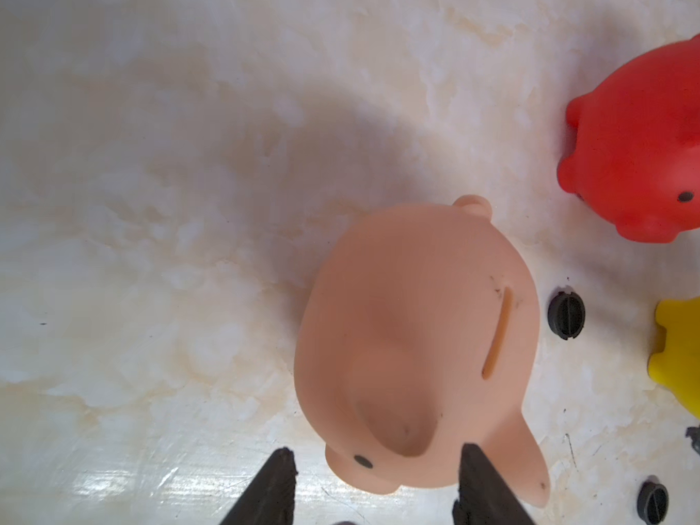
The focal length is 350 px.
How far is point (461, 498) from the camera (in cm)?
9.0
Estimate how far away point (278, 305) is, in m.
0.191
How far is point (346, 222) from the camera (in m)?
0.206
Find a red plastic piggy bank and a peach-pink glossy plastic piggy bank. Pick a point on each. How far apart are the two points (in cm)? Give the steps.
Red plastic piggy bank: pixel (670, 158), depth ~ 19.9 cm
Peach-pink glossy plastic piggy bank: pixel (422, 315), depth ~ 11.4 cm
Offset across the image ~ 17.1 cm
Depth offset = 19.9 - 11.4 = 8.5 cm
Total distance = sqrt(offset across the image**2 + depth offset**2) = sqrt(17.1**2 + 8.5**2) = 19.1 cm
